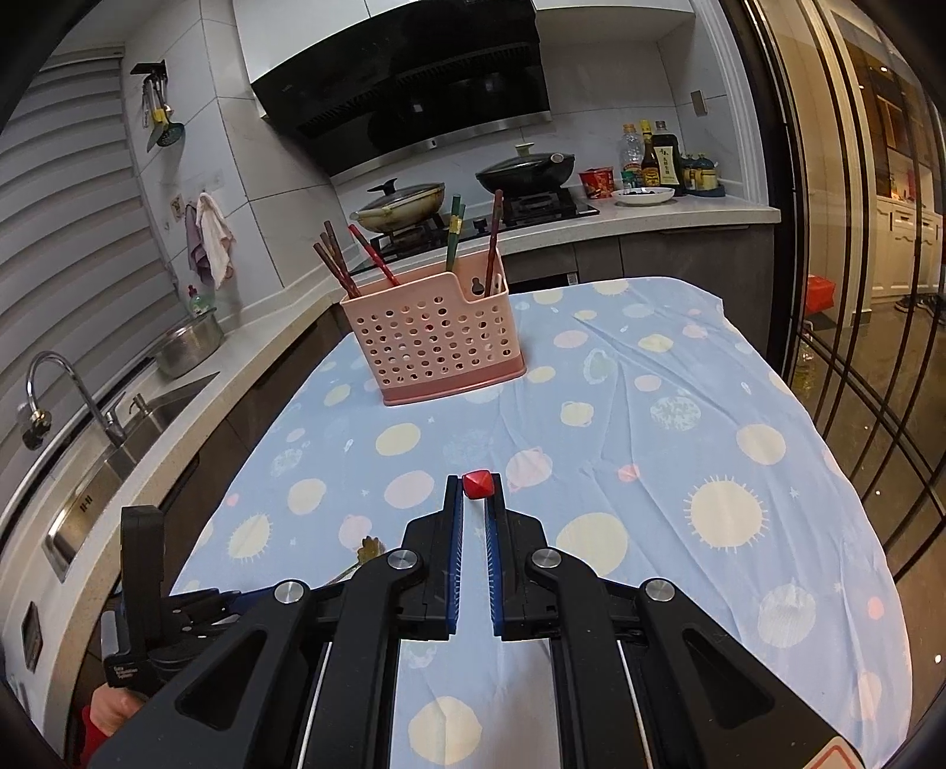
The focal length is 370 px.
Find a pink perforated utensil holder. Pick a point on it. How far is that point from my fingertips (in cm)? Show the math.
Where the fingertips would meet: pixel (478, 499), depth ≈ 12.9 cm
Pink perforated utensil holder: pixel (431, 338), depth ≈ 40.8 cm
Forward = object depth - fingertip depth = 40.8 - 12.9 = 27.9 cm
Right of the fingertips ≈ -5.0 cm
Down from the fingertips ≈ -10.4 cm
Total distance = √(forward² + right² + down²) = √(27.9² + (-5.0)² + (-10.4)²) = 30.2 cm
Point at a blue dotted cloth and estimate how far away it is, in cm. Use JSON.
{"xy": [655, 444], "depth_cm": 29.2}
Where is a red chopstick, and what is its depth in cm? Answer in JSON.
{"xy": [369, 249], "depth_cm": 41.0}
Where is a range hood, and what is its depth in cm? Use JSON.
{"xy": [356, 118], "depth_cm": 96.7}
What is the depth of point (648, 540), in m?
0.22
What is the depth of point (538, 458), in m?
0.32
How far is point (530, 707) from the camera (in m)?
0.15
